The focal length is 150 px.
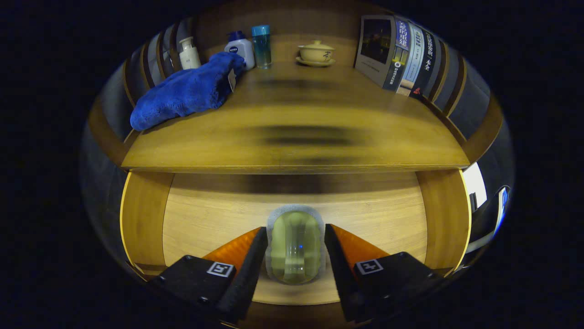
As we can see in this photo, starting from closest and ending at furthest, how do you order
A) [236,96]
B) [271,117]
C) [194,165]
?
[194,165] < [271,117] < [236,96]

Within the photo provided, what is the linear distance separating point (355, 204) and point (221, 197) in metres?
0.198

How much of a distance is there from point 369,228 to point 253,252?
15.5 centimetres

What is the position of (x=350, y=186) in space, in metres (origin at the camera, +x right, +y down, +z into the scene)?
(0.080, 0.034, 0.205)

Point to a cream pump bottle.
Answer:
[189,53]

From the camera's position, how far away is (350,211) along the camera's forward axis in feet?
0.598

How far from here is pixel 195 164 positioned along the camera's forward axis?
103 mm

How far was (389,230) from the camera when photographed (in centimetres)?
15.7

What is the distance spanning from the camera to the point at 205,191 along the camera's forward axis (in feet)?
0.677

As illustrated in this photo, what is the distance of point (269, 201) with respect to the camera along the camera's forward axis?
195 mm

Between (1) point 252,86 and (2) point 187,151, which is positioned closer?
(2) point 187,151

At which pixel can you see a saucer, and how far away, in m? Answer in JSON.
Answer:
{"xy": [315, 63], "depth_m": 0.240}

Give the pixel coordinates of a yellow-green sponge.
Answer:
(296, 256)

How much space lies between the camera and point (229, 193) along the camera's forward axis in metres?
0.204

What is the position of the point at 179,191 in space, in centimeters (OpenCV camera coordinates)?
(-22.0, 5.5, 20.7)

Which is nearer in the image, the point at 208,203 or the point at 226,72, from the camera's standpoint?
the point at 226,72

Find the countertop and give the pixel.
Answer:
[364, 146]

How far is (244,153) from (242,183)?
4.79 inches

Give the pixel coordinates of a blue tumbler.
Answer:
(262, 45)

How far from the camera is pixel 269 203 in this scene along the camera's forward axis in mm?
194

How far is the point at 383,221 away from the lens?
6.57 inches

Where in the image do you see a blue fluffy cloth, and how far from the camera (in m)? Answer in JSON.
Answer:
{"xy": [187, 91], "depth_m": 0.115}

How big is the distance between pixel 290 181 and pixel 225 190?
103mm
